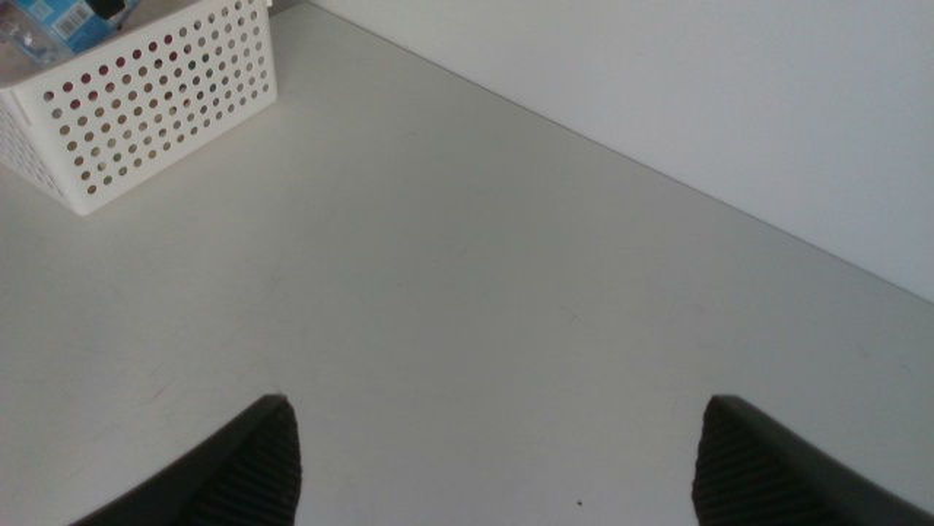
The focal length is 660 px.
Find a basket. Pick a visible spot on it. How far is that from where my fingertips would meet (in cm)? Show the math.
Where the fingertips would meet: pixel (503, 438), depth ≈ 11.9 cm
Basket: pixel (121, 110), depth ≈ 54.9 cm
Forward = object depth − fingertip depth = 54.9 − 11.9 = 43.0 cm
Right of the fingertips ≈ -29.2 cm
Down from the fingertips ≈ -15.8 cm
Distance = √(forward² + right² + down²) = √(43.0² + (-29.2)² + (-15.8)²) = 54.3 cm
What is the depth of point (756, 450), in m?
0.097
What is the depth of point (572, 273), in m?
0.574
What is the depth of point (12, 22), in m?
0.526
